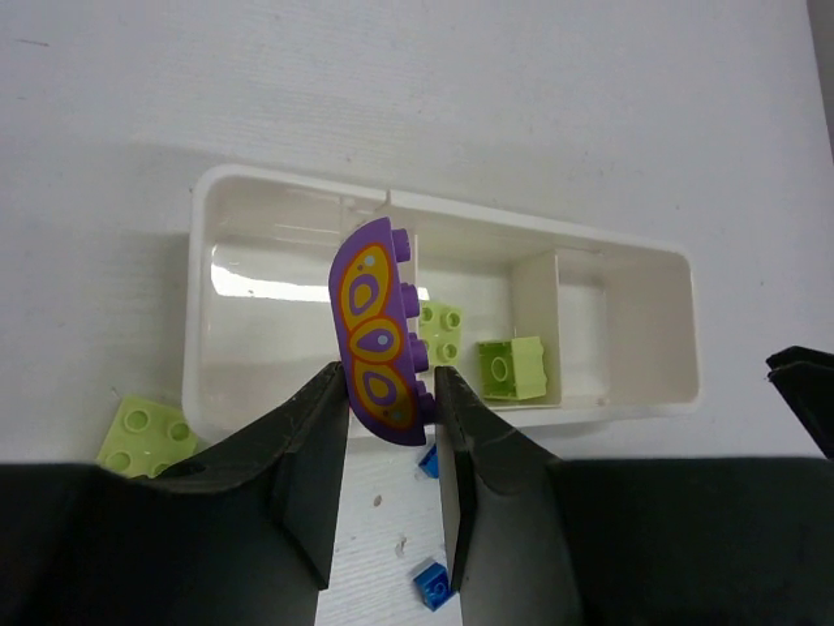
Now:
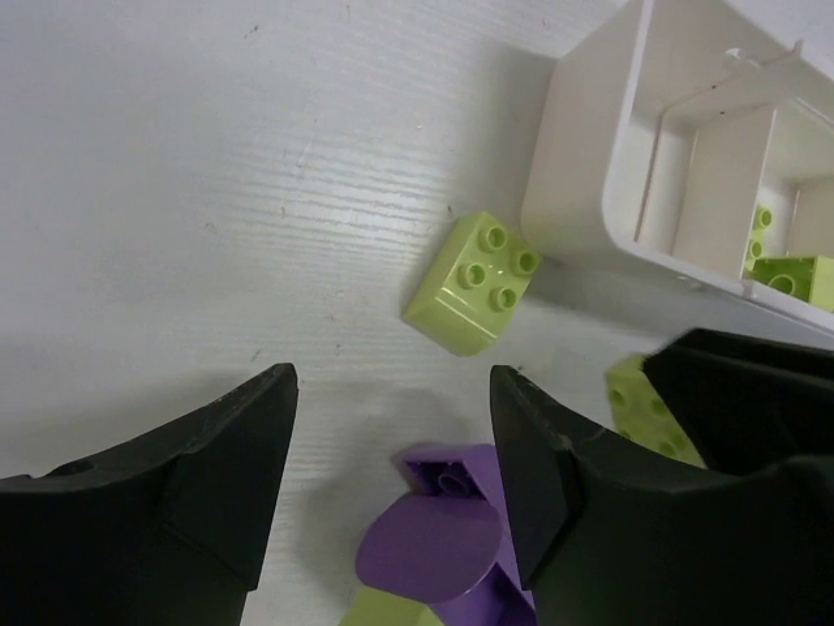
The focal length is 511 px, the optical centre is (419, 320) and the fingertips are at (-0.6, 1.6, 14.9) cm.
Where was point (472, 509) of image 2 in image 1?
out of view
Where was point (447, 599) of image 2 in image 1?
out of view
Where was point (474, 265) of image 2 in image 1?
[117, 452]
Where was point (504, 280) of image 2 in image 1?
[154, 458]
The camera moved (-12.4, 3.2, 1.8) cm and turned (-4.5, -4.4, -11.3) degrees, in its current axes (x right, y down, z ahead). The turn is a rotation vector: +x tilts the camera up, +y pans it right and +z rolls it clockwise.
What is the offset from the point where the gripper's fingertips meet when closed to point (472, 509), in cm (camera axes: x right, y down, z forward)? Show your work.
In image 1: out of view, so can't triangulate
Estimated depth ≈ 17.1 cm
Right of the camera = (x - centre x) · depth / focal length = (472 - 419) · 17.1 / 511 = 1.8 cm
Down from the camera = (y - centre y) · depth / focal length = (509 - 320) · 17.1 / 511 = 6.3 cm
From the fingertips = (right, down, depth) - fingertips = (1.8, 6.3, 17.1) - (-0.6, 1.6, 14.9) = (2.4, 4.7, 2.2) cm
If I closed now, would that point be between the fingertips? no
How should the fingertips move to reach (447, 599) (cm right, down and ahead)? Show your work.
In image 1: out of view, so can't triangulate
Estimated depth ≈ 14.6 cm
Right of the camera = (x - centre x) · depth / focal length = (447 - 419) · 14.6 / 511 = 0.8 cm
Down from the camera = (y - centre y) · depth / focal length = (599 - 320) · 14.6 / 511 = 8.0 cm
From the fingertips = (right, down, depth) - fingertips = (0.8, 8.0, 14.6) - (-0.6, 1.6, 14.9) = (1.4, 6.4, -0.3) cm
If I closed now, would that point be between the fingertips? no
